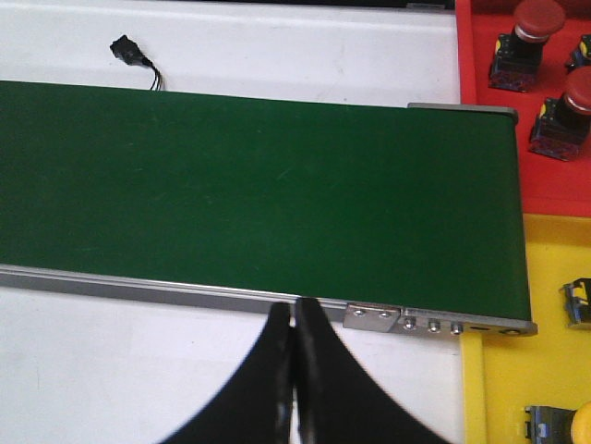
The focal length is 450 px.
Would the red button at pixel <540, 18> lead if the red button at pixel <540, 18> and the yellow button at pixel <582, 421> got reeled in toward the camera together?
A) no
B) yes
Answer: A
With the picture turned half a revolution, where would the gripper lie relative to the red button at pixel <540, 18>, right or left?
A) right
B) left
Answer: A
